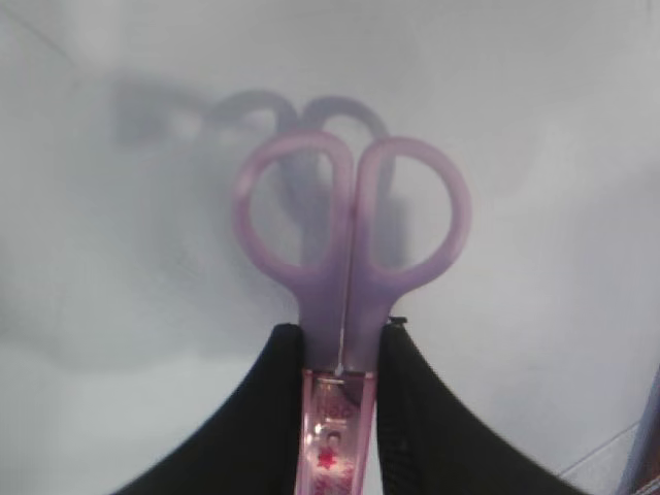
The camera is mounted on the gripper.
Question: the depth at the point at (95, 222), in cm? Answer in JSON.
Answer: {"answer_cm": 13.3}

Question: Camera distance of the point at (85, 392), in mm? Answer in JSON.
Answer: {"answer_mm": 142}

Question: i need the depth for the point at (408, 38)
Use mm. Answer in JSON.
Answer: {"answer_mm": 133}

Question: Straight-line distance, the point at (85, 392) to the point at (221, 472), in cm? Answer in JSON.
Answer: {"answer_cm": 9.5}

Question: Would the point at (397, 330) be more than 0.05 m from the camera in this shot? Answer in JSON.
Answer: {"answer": true}

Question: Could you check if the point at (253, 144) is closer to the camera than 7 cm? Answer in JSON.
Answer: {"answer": false}

